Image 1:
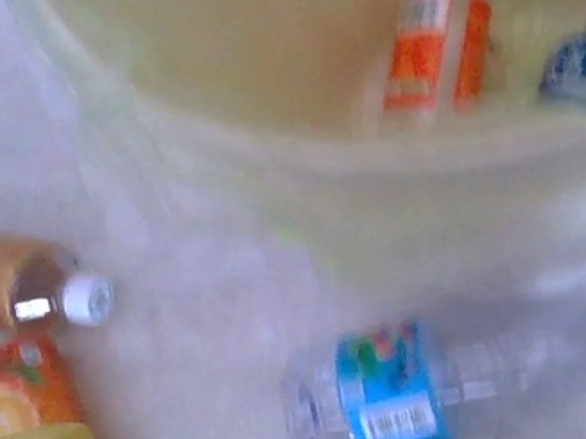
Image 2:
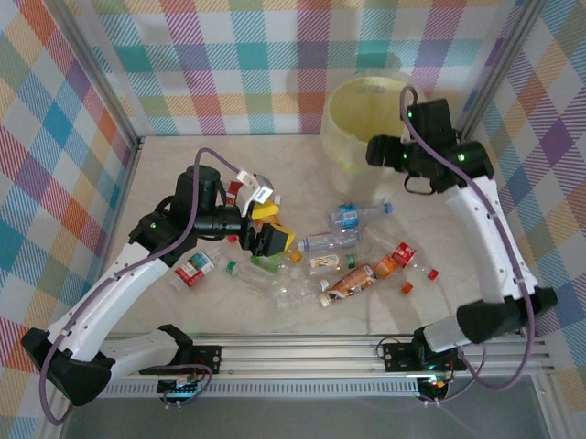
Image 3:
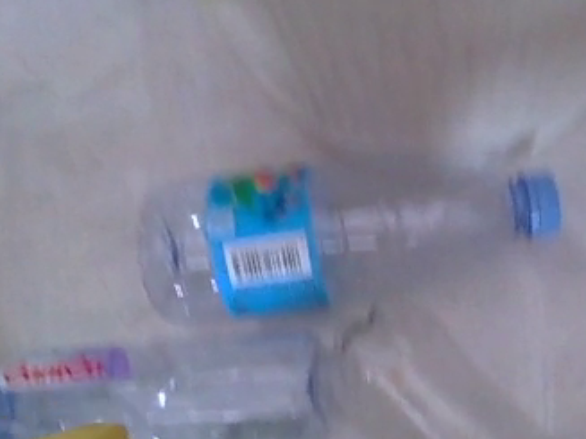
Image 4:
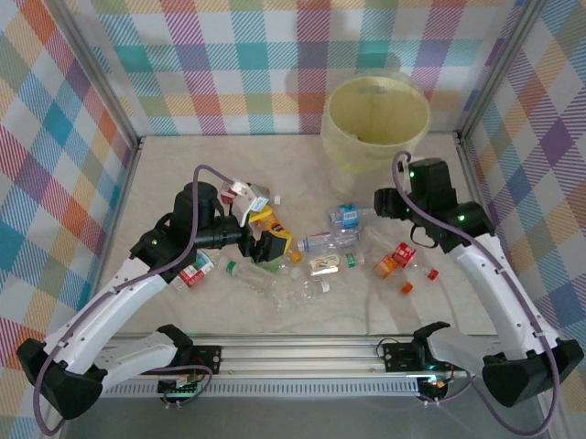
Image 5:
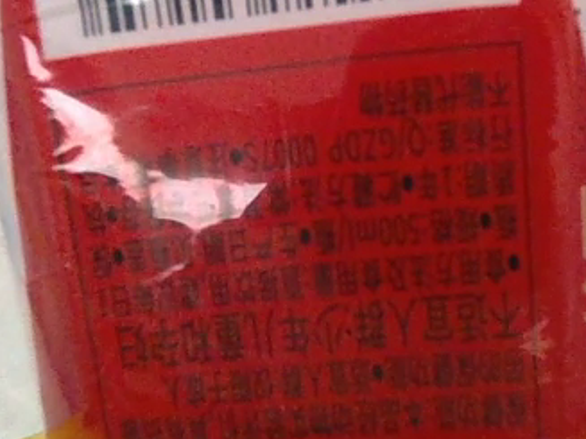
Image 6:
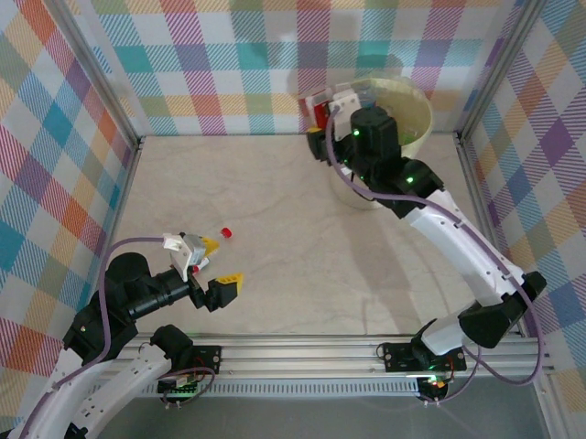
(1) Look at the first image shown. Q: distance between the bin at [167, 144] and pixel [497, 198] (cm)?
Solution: I get 7.7 cm.
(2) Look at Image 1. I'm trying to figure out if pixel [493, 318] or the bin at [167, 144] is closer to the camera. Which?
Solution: The bin at [167, 144] is in front.
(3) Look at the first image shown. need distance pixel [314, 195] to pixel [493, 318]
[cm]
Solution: The distance is about 26.0 cm.
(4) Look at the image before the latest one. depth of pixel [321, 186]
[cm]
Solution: Pixel [321, 186] sits about 5.5 cm away.
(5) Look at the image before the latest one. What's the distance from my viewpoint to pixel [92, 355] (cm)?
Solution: Roughly 6.0 cm.
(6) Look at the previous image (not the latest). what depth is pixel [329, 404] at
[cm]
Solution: About 5.7 cm from the camera.
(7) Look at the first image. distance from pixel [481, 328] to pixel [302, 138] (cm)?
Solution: The distance is about 26.8 cm.
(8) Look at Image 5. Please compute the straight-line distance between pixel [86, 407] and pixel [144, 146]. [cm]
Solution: It comes to 2.2 cm.
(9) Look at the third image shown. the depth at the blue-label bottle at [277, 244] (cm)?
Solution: Estimated at 31.5 cm.
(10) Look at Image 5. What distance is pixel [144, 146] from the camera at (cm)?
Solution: Roughly 5.6 cm.
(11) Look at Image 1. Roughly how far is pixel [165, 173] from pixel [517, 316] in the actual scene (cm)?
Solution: Roughly 26.7 cm in a straight line.
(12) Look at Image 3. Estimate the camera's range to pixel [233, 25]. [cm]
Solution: Close to 25.7 cm.
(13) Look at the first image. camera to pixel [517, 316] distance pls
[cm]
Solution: 38.2 cm, roughly.
